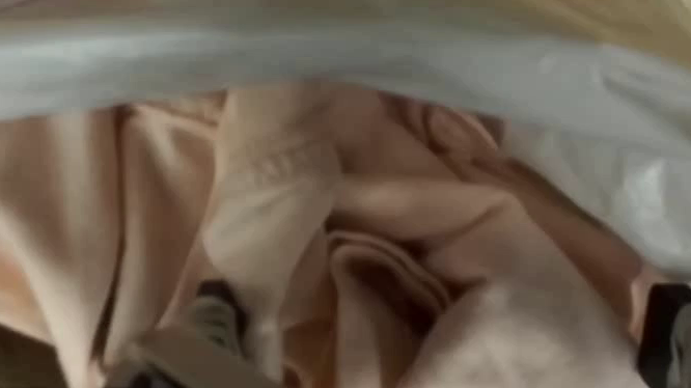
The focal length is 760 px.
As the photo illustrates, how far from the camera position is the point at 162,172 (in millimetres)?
172

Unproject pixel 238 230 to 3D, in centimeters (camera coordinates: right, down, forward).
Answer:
(-2.1, 0.7, 14.9)

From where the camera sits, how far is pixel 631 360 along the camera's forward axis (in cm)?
16.5

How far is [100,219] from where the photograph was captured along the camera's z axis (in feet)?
0.547

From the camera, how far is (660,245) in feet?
0.527

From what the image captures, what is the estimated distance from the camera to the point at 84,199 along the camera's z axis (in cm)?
16.7

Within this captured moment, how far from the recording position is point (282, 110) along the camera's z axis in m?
0.152

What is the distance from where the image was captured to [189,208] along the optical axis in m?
0.171

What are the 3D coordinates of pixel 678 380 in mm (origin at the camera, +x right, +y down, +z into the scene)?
(64, 36, 152)

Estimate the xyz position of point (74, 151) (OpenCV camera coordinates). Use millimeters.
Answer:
(-61, -9, 168)

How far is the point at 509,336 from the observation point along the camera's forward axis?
16.0cm

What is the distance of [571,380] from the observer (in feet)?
0.531
